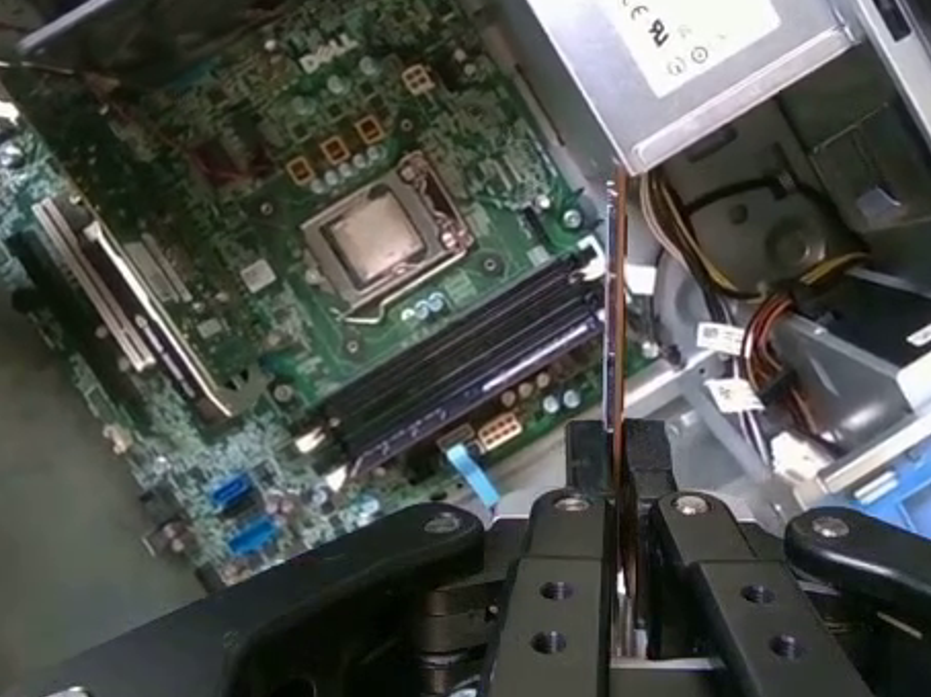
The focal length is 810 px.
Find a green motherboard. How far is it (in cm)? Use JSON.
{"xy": [341, 181], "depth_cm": 37.3}
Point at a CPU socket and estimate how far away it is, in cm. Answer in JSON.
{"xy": [396, 230], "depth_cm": 37.2}
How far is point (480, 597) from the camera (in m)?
0.108
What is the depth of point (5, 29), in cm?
25.8
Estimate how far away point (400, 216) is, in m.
0.372
